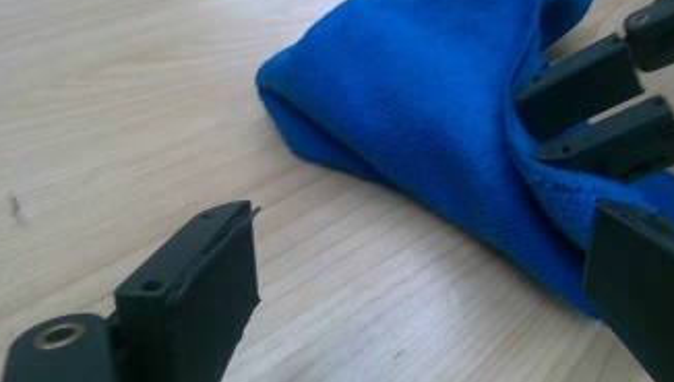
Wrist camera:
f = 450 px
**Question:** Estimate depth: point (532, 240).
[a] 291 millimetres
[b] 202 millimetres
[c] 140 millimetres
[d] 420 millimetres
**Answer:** c

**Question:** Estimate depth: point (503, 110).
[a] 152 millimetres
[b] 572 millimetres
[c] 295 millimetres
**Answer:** a

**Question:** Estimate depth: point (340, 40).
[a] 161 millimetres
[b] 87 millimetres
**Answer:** a

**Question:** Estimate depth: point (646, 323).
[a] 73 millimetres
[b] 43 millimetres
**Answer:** a

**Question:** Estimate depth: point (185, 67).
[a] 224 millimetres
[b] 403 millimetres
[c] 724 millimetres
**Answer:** a

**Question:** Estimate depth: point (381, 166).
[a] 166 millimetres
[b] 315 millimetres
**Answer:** a

